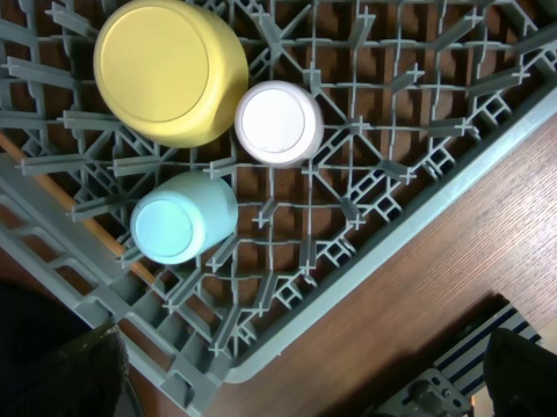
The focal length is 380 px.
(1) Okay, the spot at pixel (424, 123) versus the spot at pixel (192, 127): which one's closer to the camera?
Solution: the spot at pixel (192, 127)
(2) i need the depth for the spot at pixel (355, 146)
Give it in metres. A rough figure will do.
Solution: About 0.36 metres.
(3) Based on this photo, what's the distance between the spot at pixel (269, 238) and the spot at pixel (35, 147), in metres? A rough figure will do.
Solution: It comes to 0.25 metres.
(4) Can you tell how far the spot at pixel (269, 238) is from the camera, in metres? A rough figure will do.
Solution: Its depth is about 0.38 metres.
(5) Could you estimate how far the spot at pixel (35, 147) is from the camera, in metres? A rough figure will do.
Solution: 0.38 metres.
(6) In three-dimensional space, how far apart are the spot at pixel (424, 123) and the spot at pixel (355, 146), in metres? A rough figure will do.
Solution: 0.07 metres
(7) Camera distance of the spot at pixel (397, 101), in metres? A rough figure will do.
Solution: Depth: 0.35 metres.
